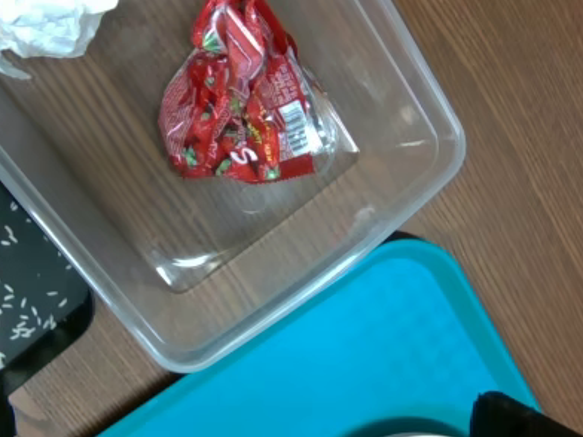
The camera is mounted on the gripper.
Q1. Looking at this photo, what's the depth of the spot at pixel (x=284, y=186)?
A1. 326 mm

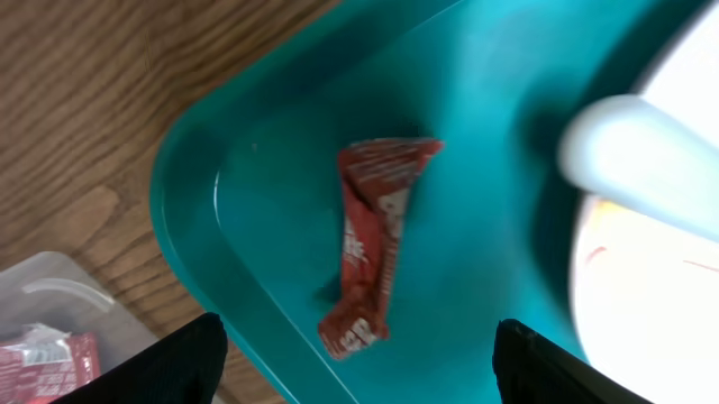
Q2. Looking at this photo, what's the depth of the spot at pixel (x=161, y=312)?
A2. 163 mm

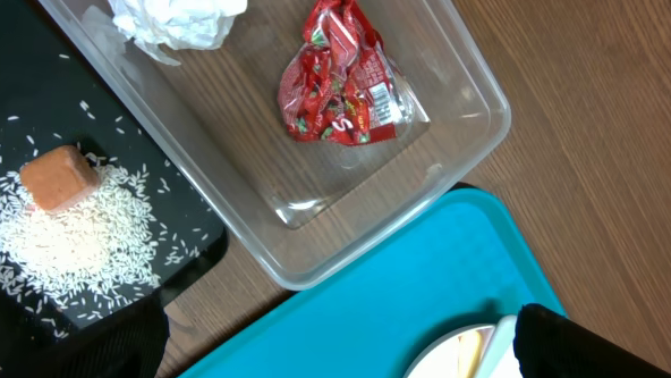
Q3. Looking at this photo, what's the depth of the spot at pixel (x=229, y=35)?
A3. 294 mm

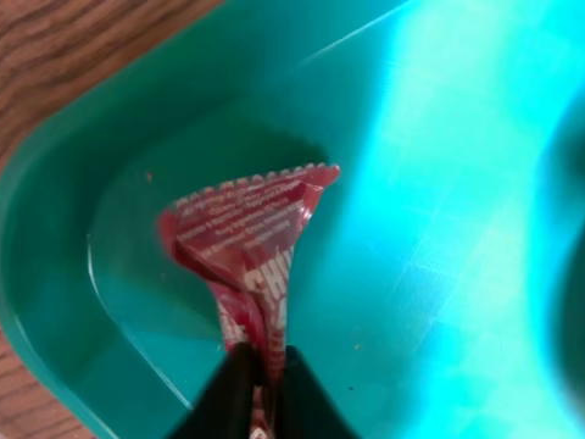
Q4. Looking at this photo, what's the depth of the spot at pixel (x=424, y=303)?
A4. 100 mm

